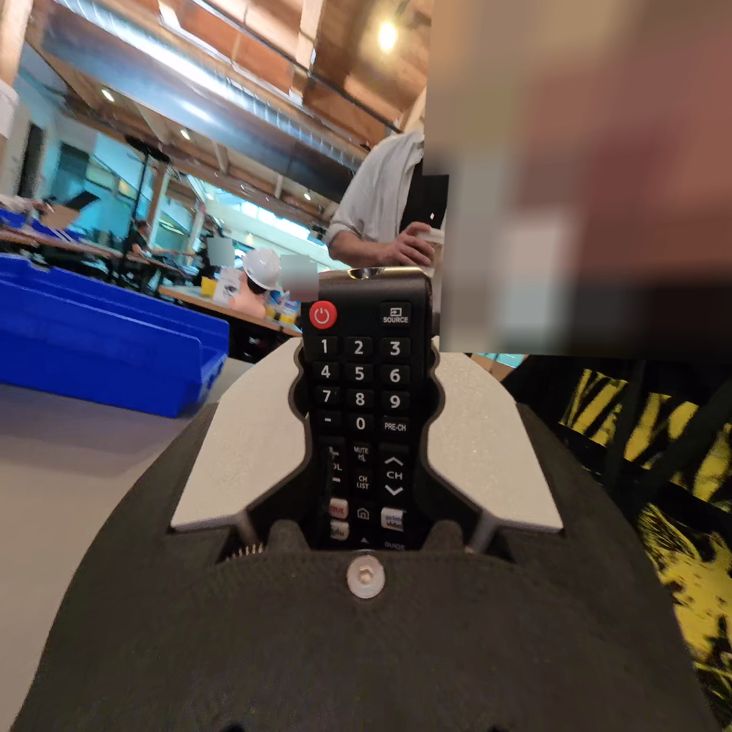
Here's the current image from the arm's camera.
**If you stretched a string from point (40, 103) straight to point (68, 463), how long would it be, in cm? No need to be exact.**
780 centimetres

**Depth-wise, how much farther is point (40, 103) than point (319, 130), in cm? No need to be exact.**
142 centimetres

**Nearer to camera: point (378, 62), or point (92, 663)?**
point (92, 663)

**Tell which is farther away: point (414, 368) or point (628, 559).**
point (414, 368)

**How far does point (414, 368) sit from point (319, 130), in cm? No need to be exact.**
417 centimetres

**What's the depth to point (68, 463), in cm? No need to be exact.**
24 centimetres

